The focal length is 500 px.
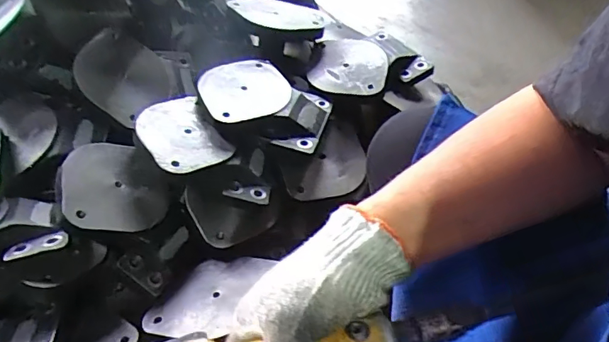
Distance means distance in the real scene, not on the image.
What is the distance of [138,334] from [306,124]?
356 mm

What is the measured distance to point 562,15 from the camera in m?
1.443

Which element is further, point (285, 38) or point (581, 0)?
point (581, 0)

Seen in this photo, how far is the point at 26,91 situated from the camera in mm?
735

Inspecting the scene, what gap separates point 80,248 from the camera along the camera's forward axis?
2.034ft

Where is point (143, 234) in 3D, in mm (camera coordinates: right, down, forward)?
(-199, 78, 611)

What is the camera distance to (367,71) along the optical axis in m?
0.799

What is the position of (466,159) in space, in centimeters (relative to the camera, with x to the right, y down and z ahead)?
(11.0, -0.7, 33.6)

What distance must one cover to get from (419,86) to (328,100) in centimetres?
16.2

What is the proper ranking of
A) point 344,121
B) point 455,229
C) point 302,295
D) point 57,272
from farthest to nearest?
point 344,121
point 57,272
point 455,229
point 302,295

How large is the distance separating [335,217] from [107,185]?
40.2cm

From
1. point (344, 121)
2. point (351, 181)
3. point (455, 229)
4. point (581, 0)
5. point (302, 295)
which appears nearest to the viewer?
point (302, 295)

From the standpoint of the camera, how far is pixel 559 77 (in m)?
0.339

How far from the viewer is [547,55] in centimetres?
142.0

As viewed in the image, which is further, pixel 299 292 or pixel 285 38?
pixel 285 38

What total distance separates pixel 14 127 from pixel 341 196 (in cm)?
47.1

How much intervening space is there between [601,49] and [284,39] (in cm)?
62.5

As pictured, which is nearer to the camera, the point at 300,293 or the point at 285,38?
the point at 300,293

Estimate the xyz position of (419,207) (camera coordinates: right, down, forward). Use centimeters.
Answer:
(7.6, 2.4, 32.8)

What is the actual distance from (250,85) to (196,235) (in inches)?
9.71

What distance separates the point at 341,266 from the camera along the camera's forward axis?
11.62 inches

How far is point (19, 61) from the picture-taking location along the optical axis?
719 millimetres

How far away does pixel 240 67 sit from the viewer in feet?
2.568
